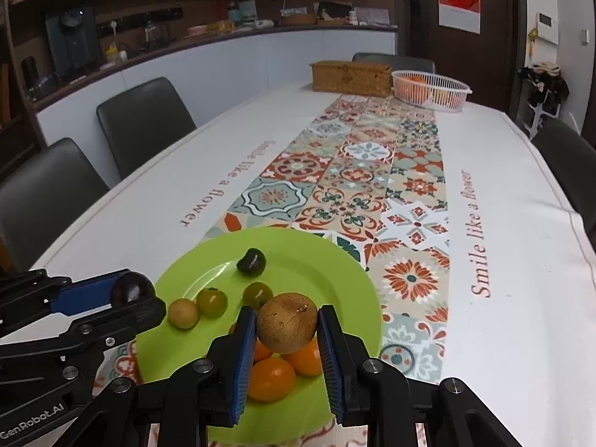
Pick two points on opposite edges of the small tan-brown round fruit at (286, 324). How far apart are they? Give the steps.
Physical span ≈ 2.6 cm
Opposite edges: (285, 353), (288, 292)
Span in the image = √((288 - 285)² + (353 - 292)²) = 61 px
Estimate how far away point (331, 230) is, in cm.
32.9
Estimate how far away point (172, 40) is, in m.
1.30
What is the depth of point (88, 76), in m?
0.69
